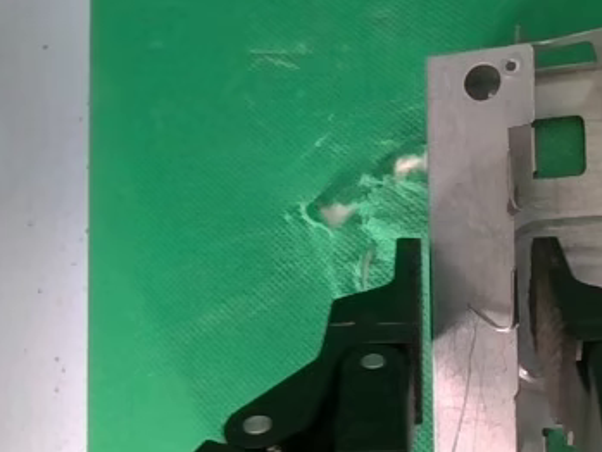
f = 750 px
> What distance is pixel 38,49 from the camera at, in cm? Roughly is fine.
40
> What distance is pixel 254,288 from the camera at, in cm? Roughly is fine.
20
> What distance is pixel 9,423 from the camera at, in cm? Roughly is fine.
37
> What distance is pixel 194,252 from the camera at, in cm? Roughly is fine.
21
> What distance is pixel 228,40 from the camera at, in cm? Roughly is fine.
22
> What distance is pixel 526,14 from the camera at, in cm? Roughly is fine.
18
